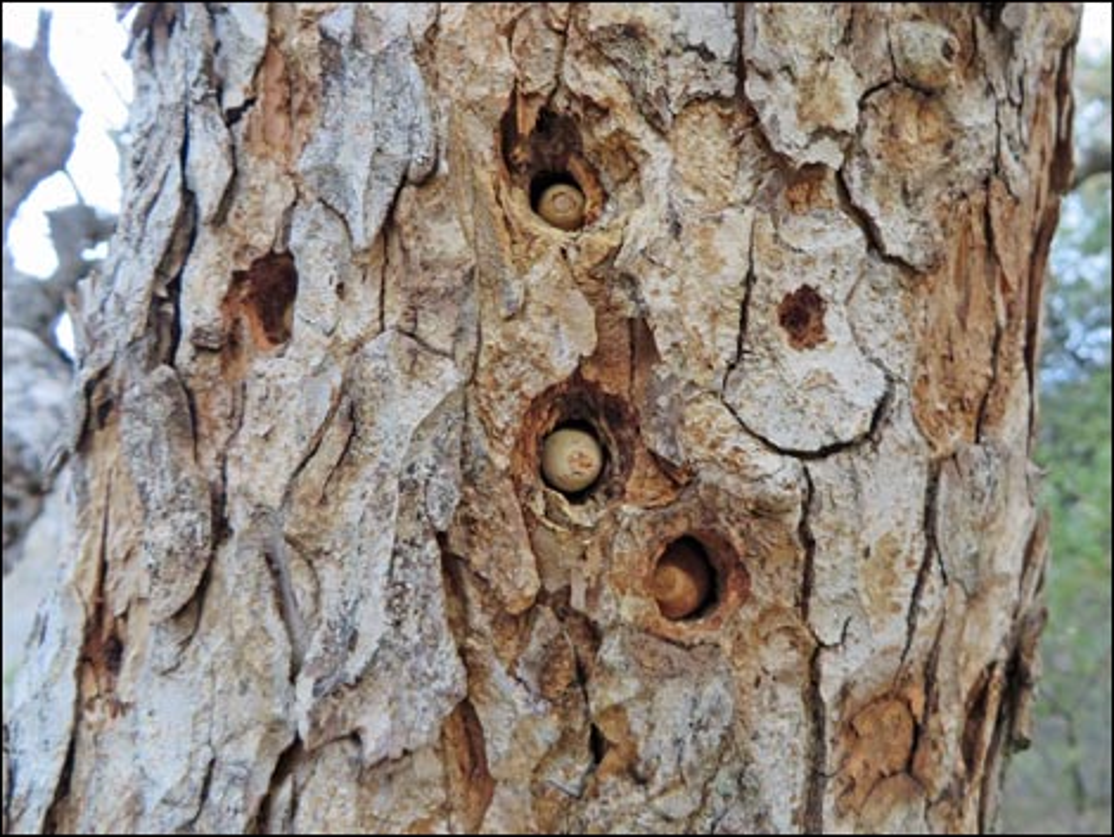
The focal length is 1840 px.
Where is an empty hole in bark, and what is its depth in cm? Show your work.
Position in the image: (266, 299)
Opposite edges: (261, 347), (269, 254)
Size in the image = √((269 − 261)² + (347 − 254)²) = 93 px
Actual size ≈ 1.9 cm
Depth = focal length × actual size / size in the image = 1840 × 1.9 / 93 = 37.6 cm
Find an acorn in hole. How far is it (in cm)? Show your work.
Position in the image: (683, 579)
Opposite edges: (676, 620), (690, 539)
Size in the image = √((690 − 676)² + (620 − 539)²) = 82 px
Actual size ≈ 1.6 cm
Depth = focal length × actual size / size in the image = 1840 × 1.6 / 82 = 35.9 cm
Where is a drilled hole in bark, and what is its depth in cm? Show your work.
Position in the image: (581, 420)
Opposite edges: (513, 468), (634, 413)
Size in the image = √((634 − 513)² + (468 − 413)²) = 133 px
Actual size ≈ 2.6 cm
Depth = focal length × actual size / size in the image = 1840 × 2.6 / 133 = 36.0 cm
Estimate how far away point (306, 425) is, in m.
0.355
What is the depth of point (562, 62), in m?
0.368
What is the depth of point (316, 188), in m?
0.365
